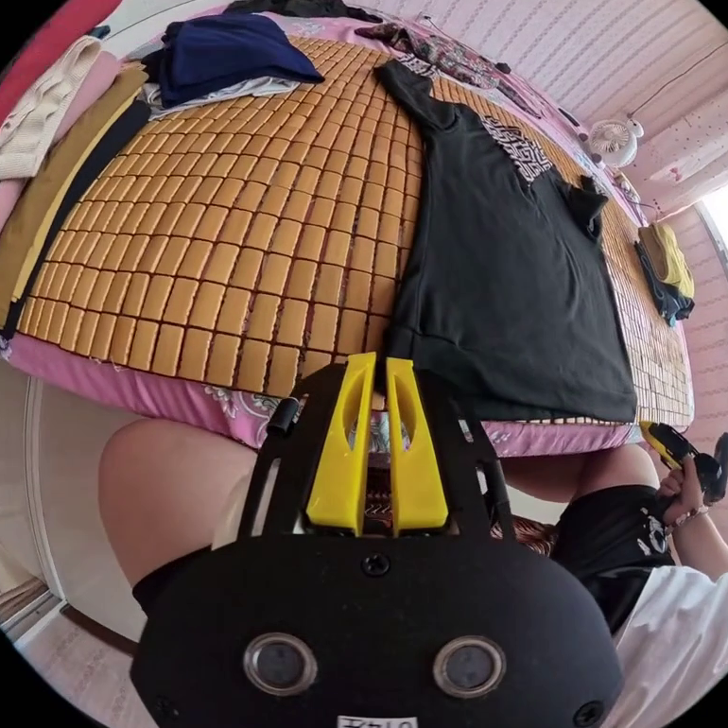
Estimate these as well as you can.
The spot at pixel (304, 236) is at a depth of 21.2 cm.
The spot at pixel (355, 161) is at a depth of 24.2 cm.
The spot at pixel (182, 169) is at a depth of 19.1 cm.
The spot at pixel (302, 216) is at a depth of 21.5 cm.
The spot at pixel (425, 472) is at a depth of 7.1 cm.
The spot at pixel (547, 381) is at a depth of 25.3 cm.
